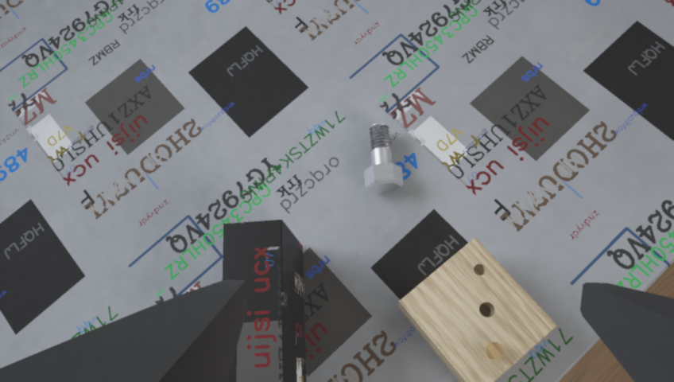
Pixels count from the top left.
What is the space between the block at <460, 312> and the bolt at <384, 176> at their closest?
Approx. 2.6 in.
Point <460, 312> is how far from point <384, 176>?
Approx. 4.4 in.
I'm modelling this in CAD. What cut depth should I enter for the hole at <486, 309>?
Approx. 0.6 in.
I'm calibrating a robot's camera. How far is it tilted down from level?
Approx. 71 deg.
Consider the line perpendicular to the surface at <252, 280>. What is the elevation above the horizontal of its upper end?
Approx. 90 deg.
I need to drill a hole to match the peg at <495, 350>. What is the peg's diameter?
Approx. 0.4 in.
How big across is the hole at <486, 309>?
Approx. 0.4 in.
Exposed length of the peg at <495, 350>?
Approx. 0.3 in.
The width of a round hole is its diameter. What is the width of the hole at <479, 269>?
Approx. 0.3 in.
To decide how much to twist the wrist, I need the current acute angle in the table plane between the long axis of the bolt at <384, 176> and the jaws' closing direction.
Approx. 87 deg.
